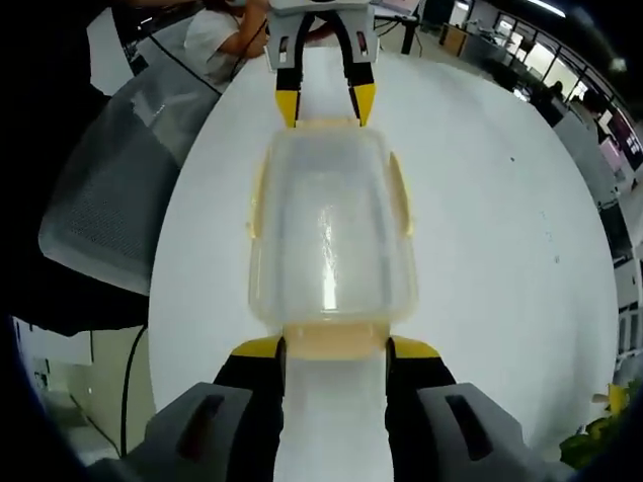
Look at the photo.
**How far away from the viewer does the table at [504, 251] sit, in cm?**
The camera is 20.5 cm from the table at [504, 251].

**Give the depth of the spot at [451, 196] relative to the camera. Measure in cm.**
Somewhere near 23.6 cm.

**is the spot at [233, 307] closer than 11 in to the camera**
yes

